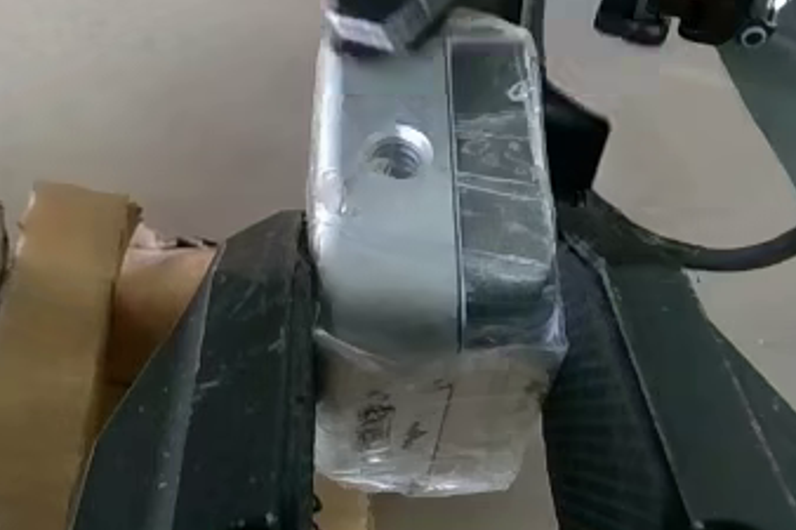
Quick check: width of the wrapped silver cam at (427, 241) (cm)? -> 2.1 cm
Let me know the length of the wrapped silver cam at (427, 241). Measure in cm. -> 4.8 cm
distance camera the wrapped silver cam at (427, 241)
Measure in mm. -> 81 mm
